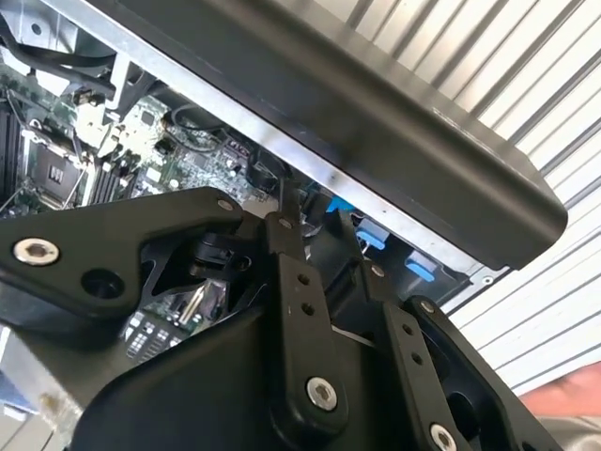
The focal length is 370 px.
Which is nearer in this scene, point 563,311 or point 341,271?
point 341,271

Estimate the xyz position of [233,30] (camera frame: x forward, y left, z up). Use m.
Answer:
(0.141, 0.025, 0.074)

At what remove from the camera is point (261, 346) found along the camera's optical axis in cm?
7.8

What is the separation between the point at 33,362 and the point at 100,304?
0.015 metres

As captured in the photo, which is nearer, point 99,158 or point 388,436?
point 388,436

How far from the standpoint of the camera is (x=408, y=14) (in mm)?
259

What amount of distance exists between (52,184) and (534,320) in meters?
0.538

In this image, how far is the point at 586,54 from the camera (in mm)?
252

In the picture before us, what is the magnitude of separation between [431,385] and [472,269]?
0.110 m

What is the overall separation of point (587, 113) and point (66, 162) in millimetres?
468

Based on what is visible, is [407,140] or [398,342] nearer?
[398,342]

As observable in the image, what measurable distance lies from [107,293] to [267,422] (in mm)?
39

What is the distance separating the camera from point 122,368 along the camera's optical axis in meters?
0.070

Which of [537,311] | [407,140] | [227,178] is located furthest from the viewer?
[537,311]

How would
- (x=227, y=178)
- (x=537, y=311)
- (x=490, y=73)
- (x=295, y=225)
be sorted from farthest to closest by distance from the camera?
(x=537, y=311), (x=227, y=178), (x=490, y=73), (x=295, y=225)

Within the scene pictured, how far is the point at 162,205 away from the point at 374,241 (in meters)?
0.116

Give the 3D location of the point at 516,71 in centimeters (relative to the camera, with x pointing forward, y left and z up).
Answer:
(26.6, -15.8, 11.0)

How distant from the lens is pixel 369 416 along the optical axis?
7.4cm

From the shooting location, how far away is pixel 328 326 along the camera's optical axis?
0.082 meters

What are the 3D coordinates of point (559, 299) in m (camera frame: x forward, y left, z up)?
(0.363, -0.257, -0.074)

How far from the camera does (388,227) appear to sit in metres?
0.173

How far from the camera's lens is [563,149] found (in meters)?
0.291

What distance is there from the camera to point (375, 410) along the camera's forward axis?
0.251 feet
